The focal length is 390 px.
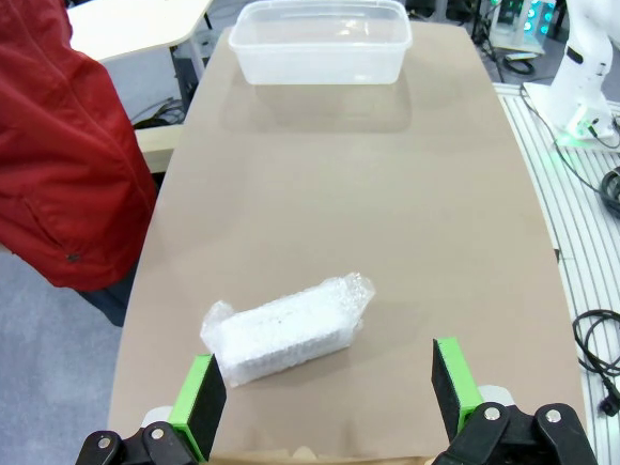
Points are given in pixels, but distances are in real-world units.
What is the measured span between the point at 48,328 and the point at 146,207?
1.25 m

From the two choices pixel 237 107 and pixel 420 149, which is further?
pixel 237 107

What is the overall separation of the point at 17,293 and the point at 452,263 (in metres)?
2.02

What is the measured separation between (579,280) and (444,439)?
1.455 feet

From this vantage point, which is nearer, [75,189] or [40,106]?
[40,106]

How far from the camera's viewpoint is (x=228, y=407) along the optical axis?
0.41 m

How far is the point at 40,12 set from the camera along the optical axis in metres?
0.38

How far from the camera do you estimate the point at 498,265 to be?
48.4 centimetres

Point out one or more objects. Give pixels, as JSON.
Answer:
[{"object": "tub", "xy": [322, 41]}]

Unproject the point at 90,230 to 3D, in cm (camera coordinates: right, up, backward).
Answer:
(-37.1, 0.7, -58.5)

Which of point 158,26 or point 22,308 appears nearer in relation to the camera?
point 158,26

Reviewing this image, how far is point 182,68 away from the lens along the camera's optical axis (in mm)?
1651

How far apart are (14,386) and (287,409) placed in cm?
168.1

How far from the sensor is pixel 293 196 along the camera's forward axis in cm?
56.7

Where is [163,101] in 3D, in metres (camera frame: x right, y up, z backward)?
(-0.894, 0.802, -2.160)

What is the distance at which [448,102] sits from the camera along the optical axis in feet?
2.18

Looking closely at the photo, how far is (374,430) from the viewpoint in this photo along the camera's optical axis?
38.6cm

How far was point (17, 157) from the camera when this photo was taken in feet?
1.45
